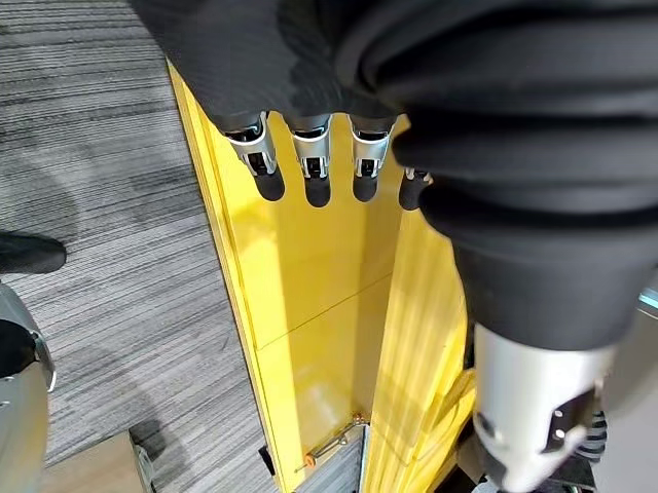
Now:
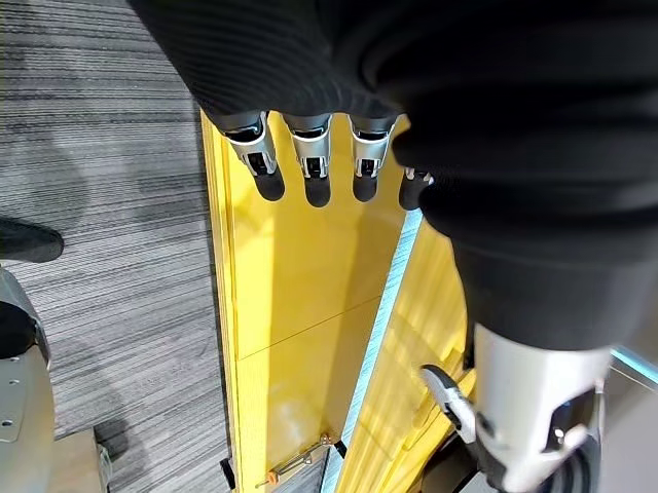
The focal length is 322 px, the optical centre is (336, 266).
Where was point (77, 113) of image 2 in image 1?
[55, 114]
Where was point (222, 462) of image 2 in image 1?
[260, 450]
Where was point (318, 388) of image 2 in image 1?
[344, 370]
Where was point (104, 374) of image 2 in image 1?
[130, 377]
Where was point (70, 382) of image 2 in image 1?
[97, 388]
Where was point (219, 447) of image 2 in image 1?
[256, 436]
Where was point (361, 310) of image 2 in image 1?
[378, 287]
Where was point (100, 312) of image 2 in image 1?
[115, 317]
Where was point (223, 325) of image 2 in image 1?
[237, 316]
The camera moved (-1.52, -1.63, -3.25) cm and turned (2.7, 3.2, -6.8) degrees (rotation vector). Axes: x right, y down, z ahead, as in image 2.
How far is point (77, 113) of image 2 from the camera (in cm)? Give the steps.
Same point in image 1: (55, 114)
Lens distortion: small
With the camera's turn undone = (55, 114) rotated by (-2.7, -3.2, 6.8) degrees = (49, 91)
Disparity in x = 49 − 77 = -28 px
Pixels from centre = 49 − 336 = -287 px
Depth = (focal length × move right − pixels from centre × move ahead) / disparity = (322 × (-1.52) − (-287) × (-3.25)) / (-28) = (-489.44 − 932.75) / (-28) = -1422.19 / (-28) = 50.8 cm
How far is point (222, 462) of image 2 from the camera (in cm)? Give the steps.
Same point in image 1: (260, 450)
Lens distortion: small
With the camera's turn undone = (260, 450) rotated by (-2.7, -3.2, 6.8) degrees = (215, 462)
Disparity in x = 215 − 222 = -7 px, too small to triangulate
Depth by eye ≈ 124.2 cm
